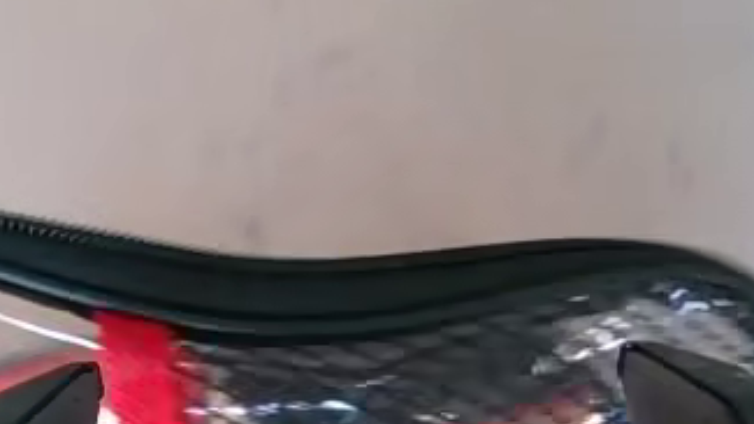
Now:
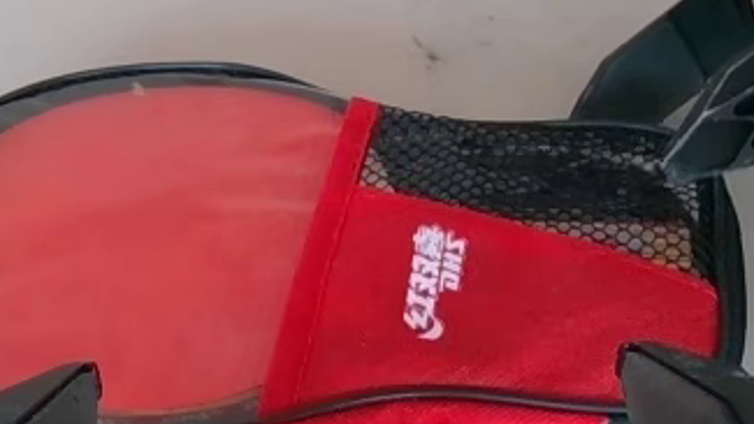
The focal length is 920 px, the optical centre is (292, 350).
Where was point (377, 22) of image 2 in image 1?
[173, 190]
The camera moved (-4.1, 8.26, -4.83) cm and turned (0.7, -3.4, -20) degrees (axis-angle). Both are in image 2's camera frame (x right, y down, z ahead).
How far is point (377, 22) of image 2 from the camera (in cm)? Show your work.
Same point in image 1: (173, 190)
Lens distortion: small
Corrected for the turn = (173, 190) rotated by (-0.7, 3.4, 20) degrees = (287, 181)
Disparity in y = 181 - 22 = 159 px
Pixels from centre = 181 - 350 = -169 px
Depth = (focal length × move down - pixels from centre × move ahead) / disparity = (920 × 8.26 - (-169) × (-4.83)) / 159 = (7599.2 - 816.27) / 159 = 6782.93 / 159 = 42.7 cm
